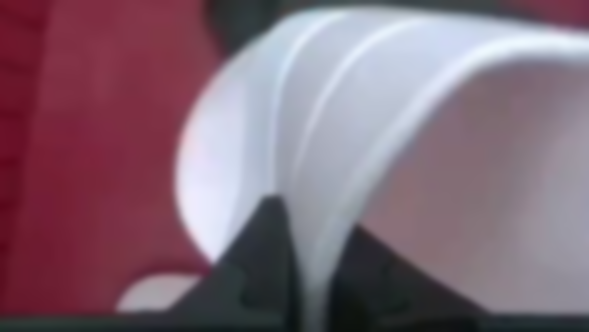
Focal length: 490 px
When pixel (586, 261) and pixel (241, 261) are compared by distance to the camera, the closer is pixel (241, 261).
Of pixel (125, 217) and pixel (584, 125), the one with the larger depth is pixel (125, 217).
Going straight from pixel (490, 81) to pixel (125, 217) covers 0.30 metres.
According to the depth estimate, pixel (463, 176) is 0.15 metres from the camera.
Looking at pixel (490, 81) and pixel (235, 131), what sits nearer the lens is pixel (490, 81).
